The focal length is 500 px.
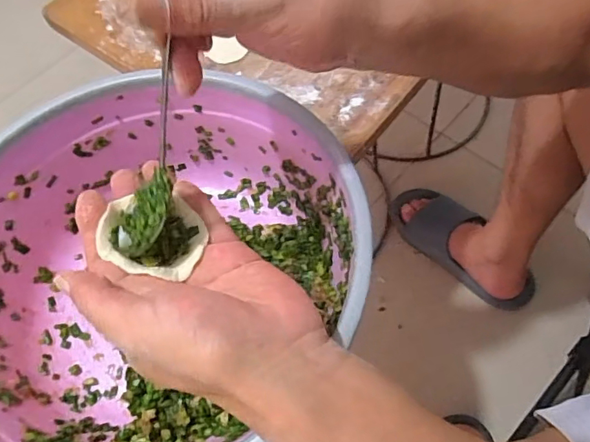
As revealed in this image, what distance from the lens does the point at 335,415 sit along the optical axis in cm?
22.7

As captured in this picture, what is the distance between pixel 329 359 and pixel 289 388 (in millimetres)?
27

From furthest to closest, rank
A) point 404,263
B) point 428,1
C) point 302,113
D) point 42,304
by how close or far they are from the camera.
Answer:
1. point 404,263
2. point 42,304
3. point 302,113
4. point 428,1

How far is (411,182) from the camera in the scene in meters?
0.966

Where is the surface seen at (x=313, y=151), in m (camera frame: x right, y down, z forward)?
(0.015, -0.052, 0.375)

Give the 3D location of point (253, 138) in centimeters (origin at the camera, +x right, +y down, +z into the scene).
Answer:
(-3.3, -6.9, 41.9)

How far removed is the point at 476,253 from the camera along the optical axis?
30.47 inches

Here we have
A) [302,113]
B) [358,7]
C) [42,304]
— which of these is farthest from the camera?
[42,304]

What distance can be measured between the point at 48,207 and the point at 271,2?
280mm

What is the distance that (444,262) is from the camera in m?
0.840

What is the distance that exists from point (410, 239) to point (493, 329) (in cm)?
20.3

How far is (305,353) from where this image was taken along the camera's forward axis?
0.787ft

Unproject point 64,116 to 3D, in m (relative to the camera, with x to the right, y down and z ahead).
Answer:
(-0.174, -0.080, 0.396)

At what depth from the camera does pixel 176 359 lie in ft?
0.728

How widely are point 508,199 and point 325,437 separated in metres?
0.565

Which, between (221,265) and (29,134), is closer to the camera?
(221,265)

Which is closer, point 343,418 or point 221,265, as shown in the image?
point 343,418

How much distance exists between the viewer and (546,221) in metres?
0.672

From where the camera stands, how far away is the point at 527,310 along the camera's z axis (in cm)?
81.5

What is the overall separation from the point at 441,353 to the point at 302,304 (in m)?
0.615

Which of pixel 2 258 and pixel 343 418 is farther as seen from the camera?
pixel 2 258

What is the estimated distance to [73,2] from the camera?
568 millimetres

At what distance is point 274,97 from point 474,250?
52.0cm
